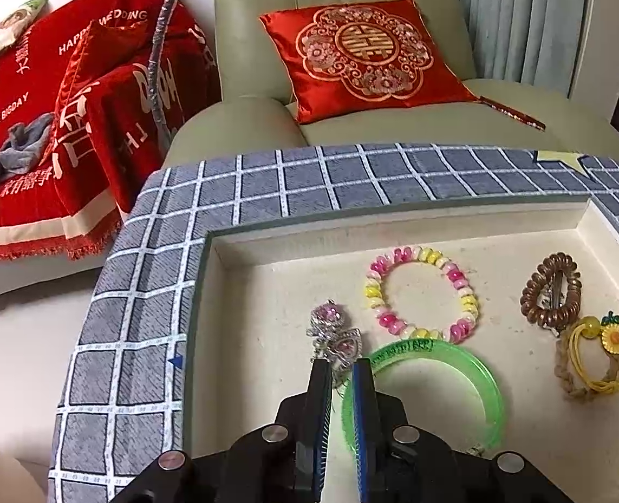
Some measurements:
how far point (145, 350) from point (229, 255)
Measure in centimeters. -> 8.0 centimetres.
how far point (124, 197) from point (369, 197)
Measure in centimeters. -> 57.4 centimetres.
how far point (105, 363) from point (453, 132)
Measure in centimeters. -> 59.9 centimetres.
